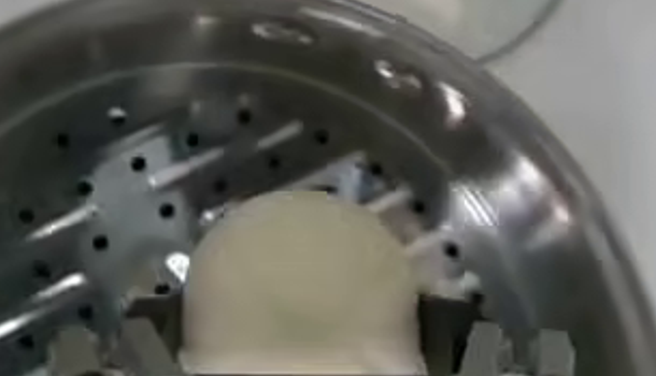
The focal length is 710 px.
(1) Give me the range from the camera to the point at (190, 99). (in cm) Leave out the unit.
Solution: 29.3
(2) Which of the point at (222, 308) and the point at (37, 177) is at the front, depth-wise?
Solution: point at (222, 308)
(3) how far away is the baozi seen at (291, 286) from the camera in this shot
(in cm) Leave out the unit.
Solution: 21.8
(4) The baozi seen at (291, 286) to the point at (500, 349), how far, in cm? Leave out the unit.
Solution: 6.7
(5) what depth is the point at (351, 314) at
(in cm) Leave out the unit.
Solution: 21.6
(6) Tell me the distance from the camera to the point at (18, 168). (in cm) Leave out the unit.
Solution: 27.4
(7) Tell me how far into the scene the point at (274, 37) sits, measured from the camera. (in cm) Leave out the unit.
Solution: 27.6
(8) Depth estimate for the point at (500, 349), please. (in cm) Leave out the unit.
Solution: 17.9
